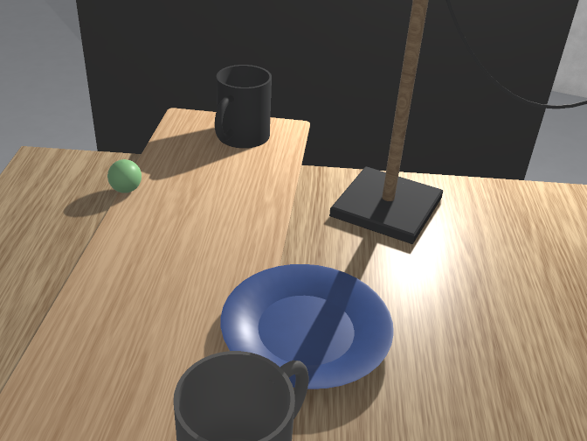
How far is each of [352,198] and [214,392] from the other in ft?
1.186

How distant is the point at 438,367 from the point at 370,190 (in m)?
0.262

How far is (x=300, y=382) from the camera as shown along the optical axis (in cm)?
50.8

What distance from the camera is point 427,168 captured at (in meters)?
1.228

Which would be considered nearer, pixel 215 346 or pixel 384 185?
pixel 215 346

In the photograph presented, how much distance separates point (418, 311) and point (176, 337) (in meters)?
0.237

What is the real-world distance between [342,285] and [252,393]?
202 mm

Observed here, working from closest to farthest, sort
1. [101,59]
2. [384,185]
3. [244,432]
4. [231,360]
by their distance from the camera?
1. [231,360]
2. [244,432]
3. [384,185]
4. [101,59]

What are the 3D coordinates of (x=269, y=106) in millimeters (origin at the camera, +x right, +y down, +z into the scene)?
(-32, -150, 887)

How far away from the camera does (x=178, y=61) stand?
112.8cm

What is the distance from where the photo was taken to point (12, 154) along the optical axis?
2.331 m

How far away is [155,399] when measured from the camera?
561 mm

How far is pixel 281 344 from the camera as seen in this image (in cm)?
61.3

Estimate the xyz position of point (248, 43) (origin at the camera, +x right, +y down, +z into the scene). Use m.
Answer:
(-0.074, -0.291, 1.103)

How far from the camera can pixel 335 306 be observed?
657 millimetres

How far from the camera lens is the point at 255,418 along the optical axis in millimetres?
511

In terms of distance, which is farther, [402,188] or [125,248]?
[402,188]

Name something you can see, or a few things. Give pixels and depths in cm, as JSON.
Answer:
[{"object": "ball", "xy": [124, 176], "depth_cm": 77.3}, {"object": "plate", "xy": [309, 322], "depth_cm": 63.8}, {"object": "mug", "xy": [238, 398], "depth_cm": 50.1}]
